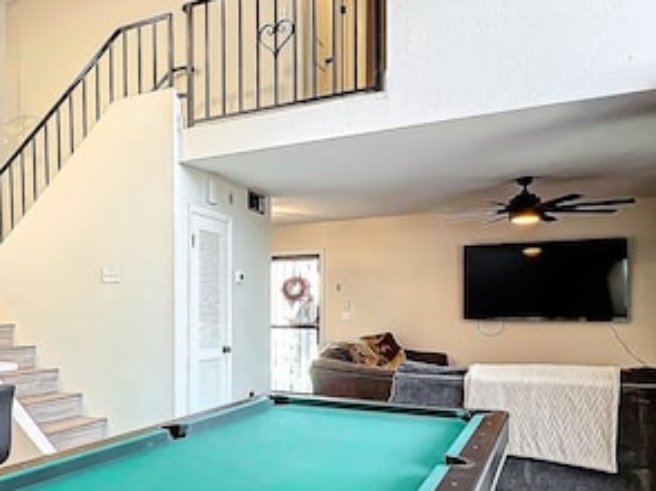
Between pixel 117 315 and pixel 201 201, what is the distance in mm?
1157

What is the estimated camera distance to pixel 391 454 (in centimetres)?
231

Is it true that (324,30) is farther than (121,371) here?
Yes

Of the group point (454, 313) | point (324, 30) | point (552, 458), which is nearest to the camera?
point (552, 458)

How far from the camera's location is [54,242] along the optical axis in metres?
5.14

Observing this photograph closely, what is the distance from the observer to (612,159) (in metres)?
5.61

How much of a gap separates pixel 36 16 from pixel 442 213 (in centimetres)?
527

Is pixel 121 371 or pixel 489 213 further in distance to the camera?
pixel 489 213

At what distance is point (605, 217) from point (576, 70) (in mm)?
4197

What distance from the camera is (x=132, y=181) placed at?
16.2 ft

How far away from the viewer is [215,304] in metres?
5.35

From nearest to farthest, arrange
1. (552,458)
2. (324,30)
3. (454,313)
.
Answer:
(552,458) < (324,30) < (454,313)

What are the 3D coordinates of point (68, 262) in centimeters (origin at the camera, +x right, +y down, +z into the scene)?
(-220, 14, 508)

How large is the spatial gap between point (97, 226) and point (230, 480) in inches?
145

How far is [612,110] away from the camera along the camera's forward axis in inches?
164

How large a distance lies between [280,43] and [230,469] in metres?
4.66

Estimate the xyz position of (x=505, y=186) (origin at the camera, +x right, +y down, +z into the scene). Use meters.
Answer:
(1.61, -0.53, 6.72)

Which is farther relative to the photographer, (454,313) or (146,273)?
(454,313)

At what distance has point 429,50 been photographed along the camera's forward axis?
4.18 metres

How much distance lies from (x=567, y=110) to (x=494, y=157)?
3.95 feet

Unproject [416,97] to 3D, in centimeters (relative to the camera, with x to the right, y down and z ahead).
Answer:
(48, -88, 418)

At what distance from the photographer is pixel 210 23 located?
646cm

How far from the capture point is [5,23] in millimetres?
7113
